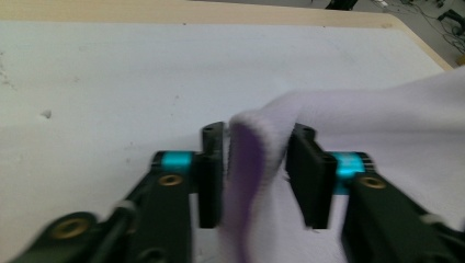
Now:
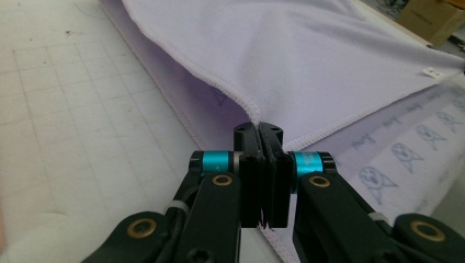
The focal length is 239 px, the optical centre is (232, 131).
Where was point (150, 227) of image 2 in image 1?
on the gripper
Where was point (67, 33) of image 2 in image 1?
out of view
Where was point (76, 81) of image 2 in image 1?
out of view
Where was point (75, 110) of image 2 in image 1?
out of view
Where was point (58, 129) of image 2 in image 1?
out of view
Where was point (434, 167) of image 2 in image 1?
out of view
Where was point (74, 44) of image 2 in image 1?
out of view
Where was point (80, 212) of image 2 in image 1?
out of view
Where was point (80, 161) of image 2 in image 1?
out of view
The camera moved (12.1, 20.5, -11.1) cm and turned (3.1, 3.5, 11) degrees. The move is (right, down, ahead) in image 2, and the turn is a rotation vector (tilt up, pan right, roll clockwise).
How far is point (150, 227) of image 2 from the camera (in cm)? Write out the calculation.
In image 1: it moves with the camera, so can't triangulate
Depth ≈ 5.7 cm
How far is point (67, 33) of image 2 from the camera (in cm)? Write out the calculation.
In image 1: out of view, so can't triangulate
Depth ≈ 20.1 cm
